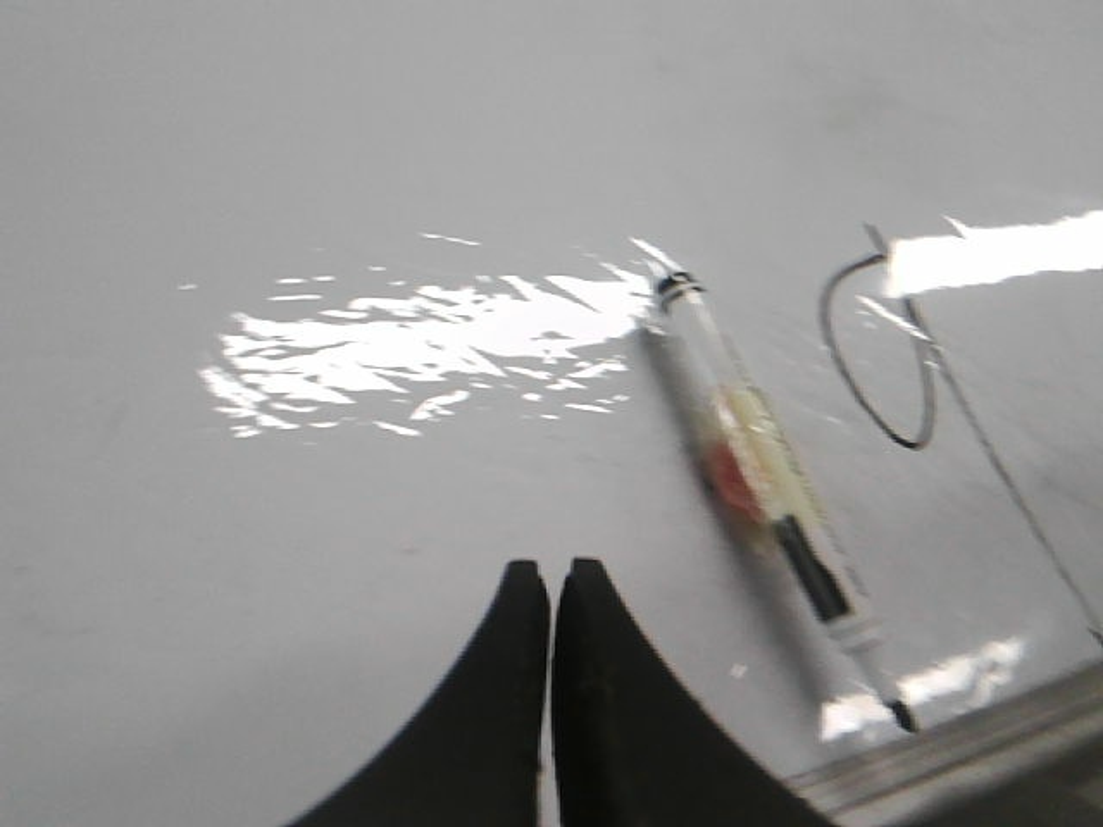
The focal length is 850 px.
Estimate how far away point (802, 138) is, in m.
0.338
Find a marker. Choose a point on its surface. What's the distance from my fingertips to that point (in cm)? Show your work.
Where the fingertips would meet: at (549, 620), depth ≈ 11.6 cm
Marker: at (760, 483), depth ≈ 23.6 cm
Ahead = object depth − fingertip depth = 23.6 − 11.6 = 12.0 cm
Right of the fingertips ≈ 5.8 cm
Down from the fingertips ≈ -0.4 cm
Straight-line distance = √(ahead² + right² + down²) = √(12.0² + 5.8² + (-0.4)²) = 13.3 cm
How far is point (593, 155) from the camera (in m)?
0.298
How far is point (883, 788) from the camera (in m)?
0.222
